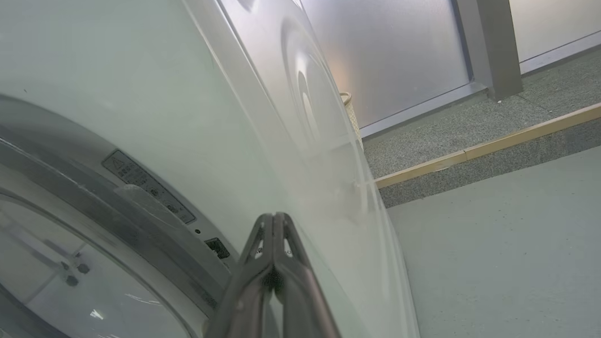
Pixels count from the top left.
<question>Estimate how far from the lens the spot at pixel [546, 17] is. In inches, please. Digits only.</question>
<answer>33.6</answer>
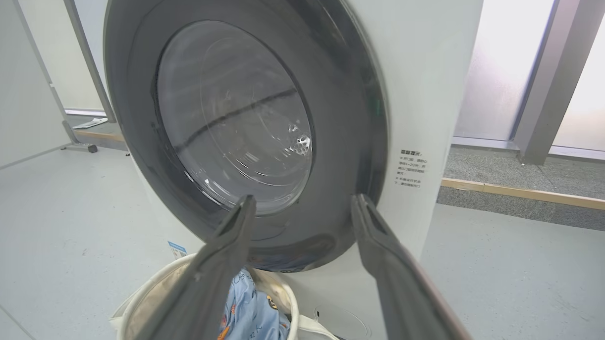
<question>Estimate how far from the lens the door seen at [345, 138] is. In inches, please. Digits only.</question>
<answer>9.9</answer>
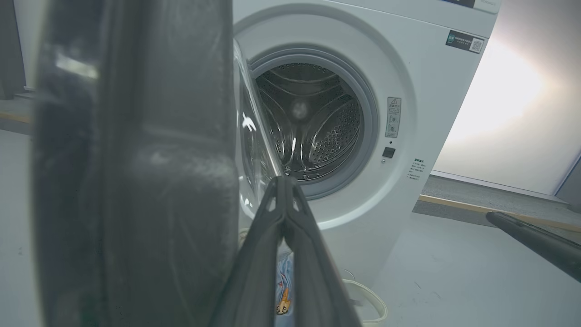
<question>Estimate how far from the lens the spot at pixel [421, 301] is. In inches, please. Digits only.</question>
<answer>25.9</answer>
